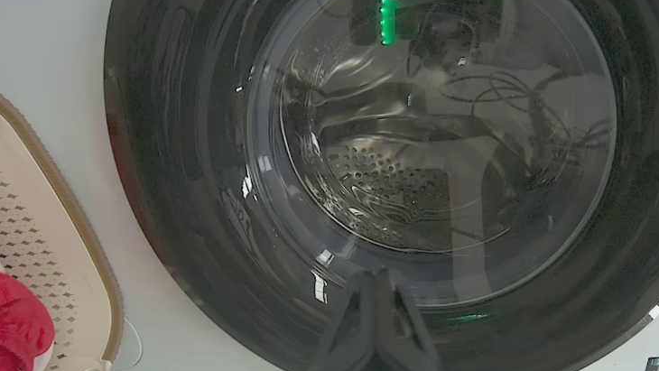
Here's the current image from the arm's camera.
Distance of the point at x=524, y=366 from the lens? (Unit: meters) 0.35 meters
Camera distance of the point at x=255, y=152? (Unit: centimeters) 37 centimeters
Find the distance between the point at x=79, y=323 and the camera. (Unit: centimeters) 43 centimeters
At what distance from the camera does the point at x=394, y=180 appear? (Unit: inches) 15 inches
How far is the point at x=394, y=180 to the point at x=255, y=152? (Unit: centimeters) 12 centimeters
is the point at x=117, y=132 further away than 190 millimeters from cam yes
